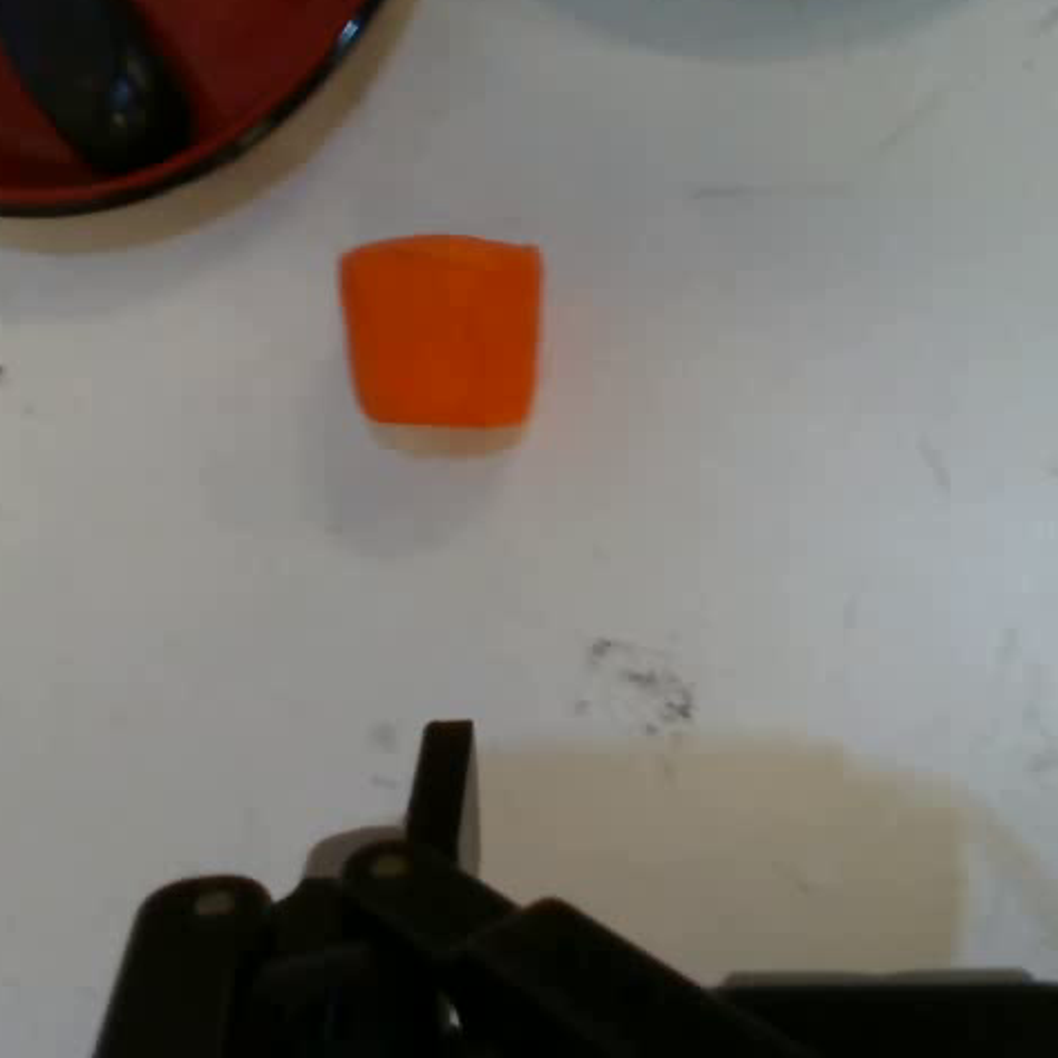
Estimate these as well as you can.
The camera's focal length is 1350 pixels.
How much jaw opening does the block at 444,329 require? Reply in plain English. The block at 444,329: about 0.054 meters.
What is the distance between the camera and the block at 444,329? Reply in plain English. Somewhere near 0.365 meters.
What's the as-the-crow-flies distance from the block at 444,329 to the eggplant at 97,86? Reply in plain English. My estimate is 0.133 meters.
